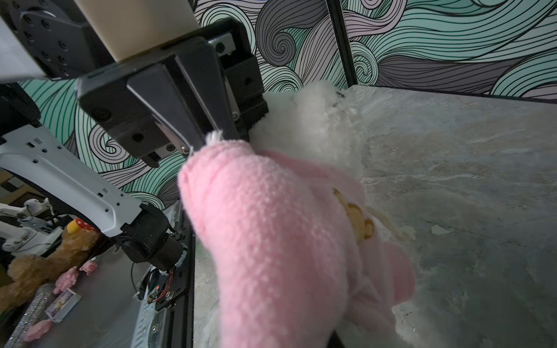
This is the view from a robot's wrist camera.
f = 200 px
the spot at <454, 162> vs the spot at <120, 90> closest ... the spot at <120, 90>
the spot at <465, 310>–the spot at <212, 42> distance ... 33 centimeters
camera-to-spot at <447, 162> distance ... 35 centimeters
